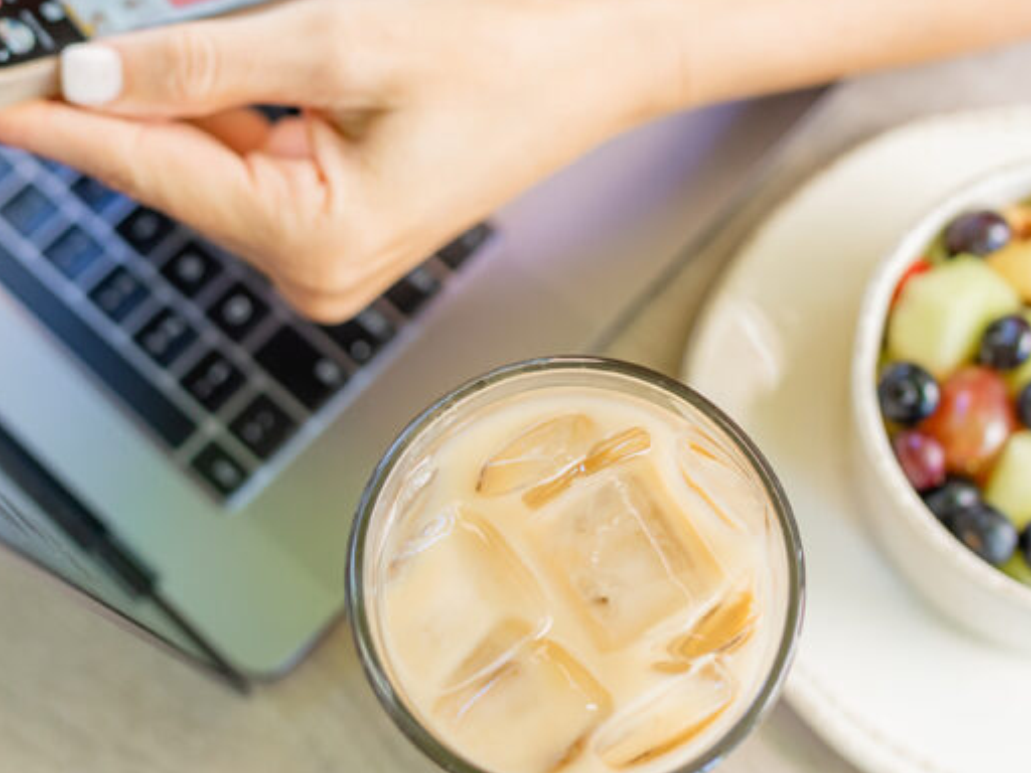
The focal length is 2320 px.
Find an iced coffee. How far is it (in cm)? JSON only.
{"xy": [574, 584], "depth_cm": 42.7}
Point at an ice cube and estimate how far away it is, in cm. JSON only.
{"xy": [454, 594], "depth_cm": 42.5}
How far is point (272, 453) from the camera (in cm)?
50.3
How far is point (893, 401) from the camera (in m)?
0.463
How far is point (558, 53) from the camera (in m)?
0.505
